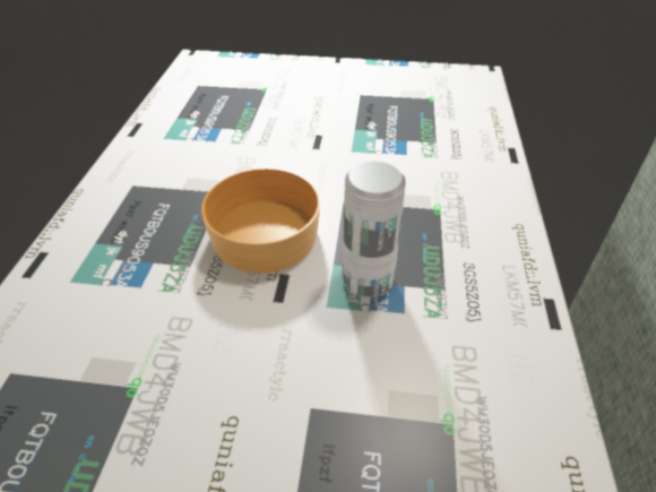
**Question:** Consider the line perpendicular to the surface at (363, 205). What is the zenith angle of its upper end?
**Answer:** 90°.

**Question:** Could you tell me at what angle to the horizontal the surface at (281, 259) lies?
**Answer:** 83°.

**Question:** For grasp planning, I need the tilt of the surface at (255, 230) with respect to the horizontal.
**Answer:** 0°.

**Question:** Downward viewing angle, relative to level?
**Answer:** 45°.

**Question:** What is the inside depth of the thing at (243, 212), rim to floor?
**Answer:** 0.045 metres.

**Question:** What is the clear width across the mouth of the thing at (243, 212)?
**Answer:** 0.121 metres.

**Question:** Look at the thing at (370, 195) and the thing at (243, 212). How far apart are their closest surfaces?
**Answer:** 0.041 metres.

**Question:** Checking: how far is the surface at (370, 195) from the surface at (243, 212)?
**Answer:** 0.225 metres.

